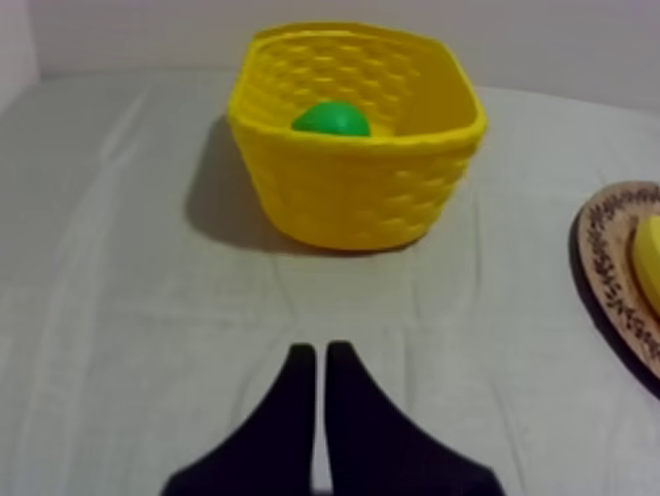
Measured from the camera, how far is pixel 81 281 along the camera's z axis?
368 millimetres

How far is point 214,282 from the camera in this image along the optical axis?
14.85 inches

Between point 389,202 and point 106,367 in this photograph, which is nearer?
point 106,367

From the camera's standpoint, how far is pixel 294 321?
1.168 ft

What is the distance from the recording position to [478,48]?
635 mm

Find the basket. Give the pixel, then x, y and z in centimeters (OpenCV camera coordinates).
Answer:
(353,186), at (1.6, -4.1, 34.3)

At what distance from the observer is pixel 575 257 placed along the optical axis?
0.424 meters

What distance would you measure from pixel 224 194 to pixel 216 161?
0.185ft

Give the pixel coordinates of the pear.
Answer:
[331,120]

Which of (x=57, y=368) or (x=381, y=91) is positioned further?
(x=381, y=91)

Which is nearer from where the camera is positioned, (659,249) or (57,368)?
(57,368)

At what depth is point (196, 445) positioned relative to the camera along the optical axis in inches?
10.90

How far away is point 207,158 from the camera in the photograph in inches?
19.67

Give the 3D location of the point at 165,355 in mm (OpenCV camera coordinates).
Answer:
(-110, 72, 325)

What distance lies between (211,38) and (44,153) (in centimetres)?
27.1

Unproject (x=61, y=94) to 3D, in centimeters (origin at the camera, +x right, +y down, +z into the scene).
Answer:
(-36.4, -21.0, 60.1)

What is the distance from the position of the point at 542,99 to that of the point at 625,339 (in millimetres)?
432

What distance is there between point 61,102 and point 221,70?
22.3 cm

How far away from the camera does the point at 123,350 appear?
323 millimetres
